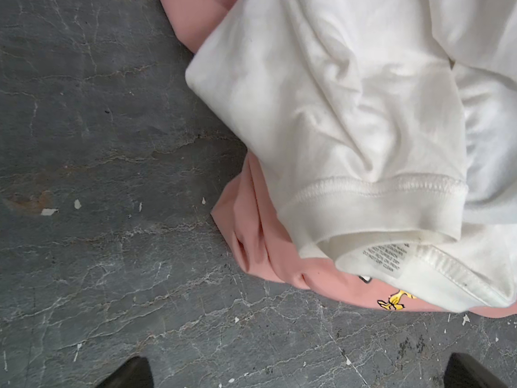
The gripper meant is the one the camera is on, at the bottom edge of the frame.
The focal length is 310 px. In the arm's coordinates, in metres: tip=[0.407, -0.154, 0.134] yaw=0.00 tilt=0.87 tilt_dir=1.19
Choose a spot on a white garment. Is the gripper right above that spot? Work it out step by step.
White garment: at (320, 70)
Spot straight below the gripper: (220, 348)
Offset right in the picture ≈ 0.024 m
Offset up in the picture ≈ 0.137 m
Picture right, in the arm's axes = (cos(yaw), sin(yaw)) = (cos(0.00), sin(0.00)) = (1.000, 0.000)
Picture up, in the arm's axes = (-sin(yaw), cos(yaw)) = (0.000, 1.000)
Move = offset right · picture right + offset up · picture up = 0.024 · (1.000, 0.000) + 0.137 · (0.000, 1.000) = (0.024, 0.137) m
Goal = tip + move = (0.407, -0.154) + (0.024, 0.137) = (0.431, -0.017) m
Length of the move = √(0.024² + 0.137²) = 0.139 m
Lined up (within 0.02 m)? 0.139 ≥ 0.02, so no
